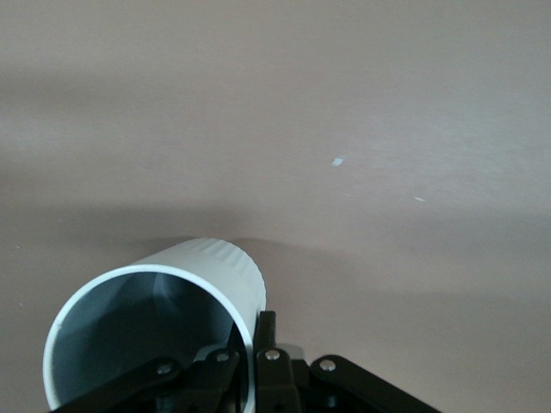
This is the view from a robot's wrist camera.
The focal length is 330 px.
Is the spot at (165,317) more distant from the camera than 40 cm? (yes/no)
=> no
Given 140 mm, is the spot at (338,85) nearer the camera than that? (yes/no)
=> no
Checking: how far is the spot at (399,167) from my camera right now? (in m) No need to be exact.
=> approx. 0.24 m
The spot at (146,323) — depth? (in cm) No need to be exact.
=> approx. 20 cm
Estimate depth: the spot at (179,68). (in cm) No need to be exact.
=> approx. 24 cm
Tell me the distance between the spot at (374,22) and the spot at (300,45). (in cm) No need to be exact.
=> approx. 5 cm
